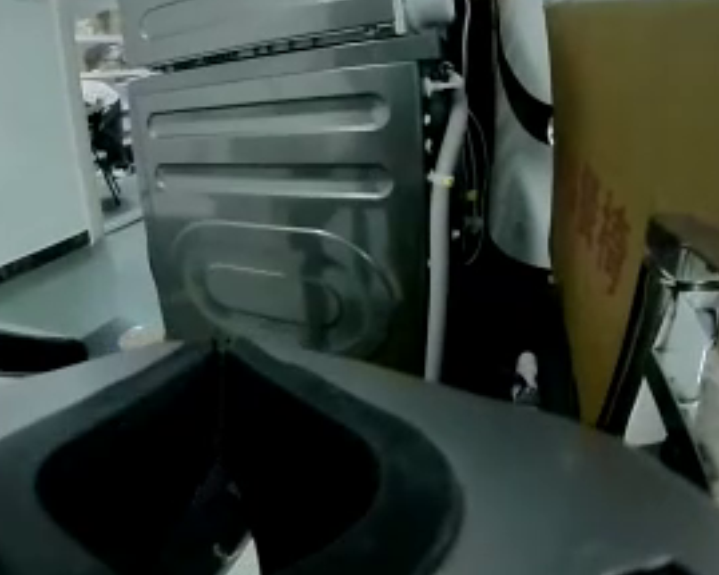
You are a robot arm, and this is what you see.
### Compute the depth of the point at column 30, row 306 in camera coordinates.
Along the camera's viewing axis, the point at column 30, row 306 is 1404 millimetres out.

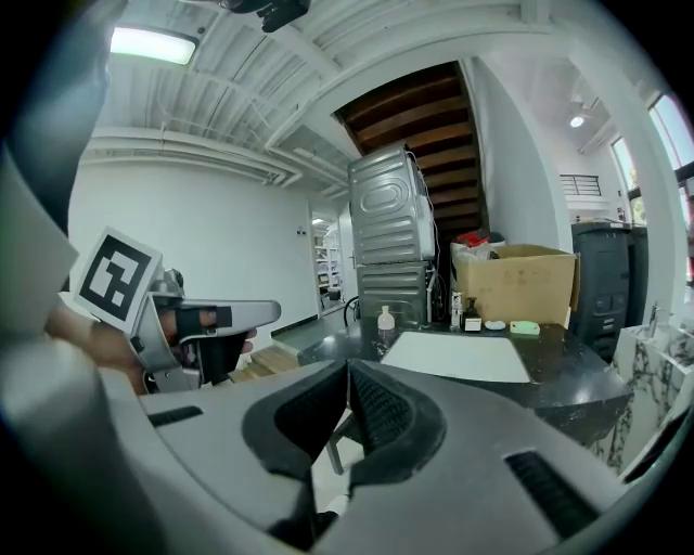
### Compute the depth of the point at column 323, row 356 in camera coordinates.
Along the camera's viewing axis, the point at column 323, row 356 is 550 millimetres out.

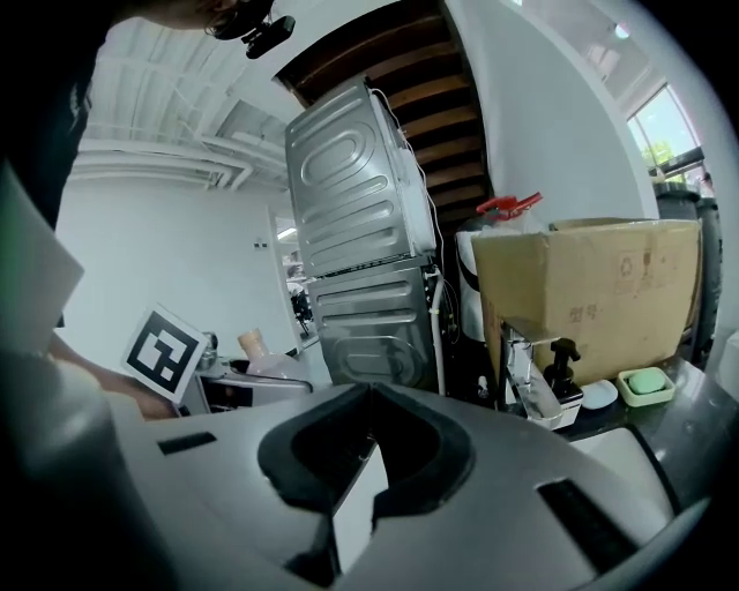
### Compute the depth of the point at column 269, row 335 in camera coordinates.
Along the camera's viewing axis, the point at column 269, row 335 is 1918 millimetres out.

